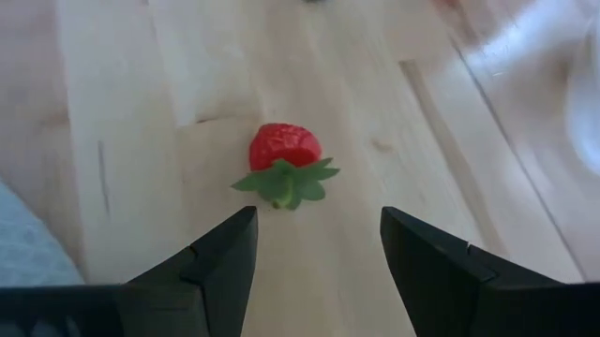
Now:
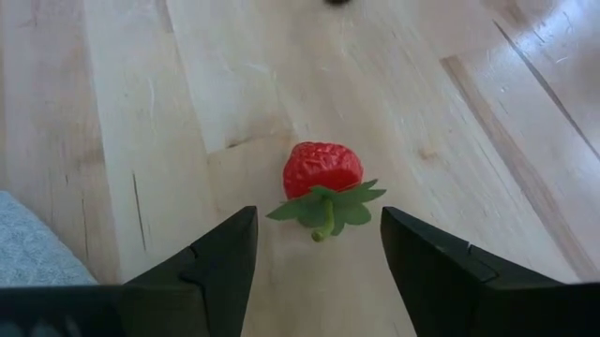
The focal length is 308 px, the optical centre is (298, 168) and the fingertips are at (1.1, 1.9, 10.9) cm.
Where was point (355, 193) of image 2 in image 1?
[312, 170]
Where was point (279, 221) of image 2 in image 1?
[242, 191]
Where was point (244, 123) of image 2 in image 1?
[214, 101]
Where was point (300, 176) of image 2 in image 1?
[264, 152]
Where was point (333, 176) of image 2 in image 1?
[293, 153]
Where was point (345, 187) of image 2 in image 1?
[303, 163]
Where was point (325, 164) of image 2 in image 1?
[288, 142]
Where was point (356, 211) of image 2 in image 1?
[311, 186]
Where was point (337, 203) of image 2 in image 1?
[297, 179]
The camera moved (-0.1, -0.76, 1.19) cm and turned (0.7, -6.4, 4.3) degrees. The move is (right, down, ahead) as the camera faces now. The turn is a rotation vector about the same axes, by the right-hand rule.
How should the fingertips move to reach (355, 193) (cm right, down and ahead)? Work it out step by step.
In image 1: (312, 170)
Lens distortion: small
Corrected for the turn = (312, 170) rotated by (-0.7, 6.4, -4.3) degrees = (347, 171)
Parallax in y = 171 − 193 = -22 px
Pixels from centre = 171 − 168 = 3 px
Depth = (focal length × move down − pixels from centre × move ahead) ÷ parallax = (308 × (-0.76) − 3 × 1.19) ÷ (-22) = (-234.08 − 3.57) ÷ (-22) = -237.65 ÷ (-22) = 10.8 cm
Right of the camera = (x − centre x) × depth ÷ focal length = (355 − 298) × 10.8 ÷ 308 = 2.0 cm
Down from the camera = (y − centre y) × depth ÷ focal length = (193 − 168) × 10.8 ÷ 308 = 0.9 cm
From the fingertips = (right, down, depth) − fingertips = (2.0, 0.9, 10.8) − (1.1, 1.9, 10.9) = (0.9, -1.0, -0.1) cm
If I closed now, would that point be between the fingertips? yes
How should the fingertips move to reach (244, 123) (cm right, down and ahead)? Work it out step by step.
In image 1: (214, 101)
Lens distortion: small
Corrected for the turn = (214, 101) rotated by (-0.7, 6.4, -4.3) degrees = (246, 112)
Parallax in y = 112 − 123 = -11 px
Pixels from centre = 112 − 168 = -56 px
Depth = (focal length × move down − pixels from centre × move ahead) ÷ parallax = (308 × (-0.76) − (-56) × 1.19) ÷ (-11) = (-234.08 − (-66.64)) ÷ (-11) = -167.44 ÷ (-11) = 15.2 cm
Right of the camera = (x − centre x) × depth ÷ focal length = (244 − 298) × 15.2 ÷ 308 = -2.7 cm
Down from the camera = (y − centre y) × depth ÷ focal length = (123 − 168) × 15.2 ÷ 308 = -2.2 cm
From the fingertips = (right, down, depth) − fingertips = (-2.7, -2.2, 15.2) − (1.1, 1.9, 10.9) = (-3.8, -4.1, 4.3) cm
If I closed now, would that point be between the fingertips? no
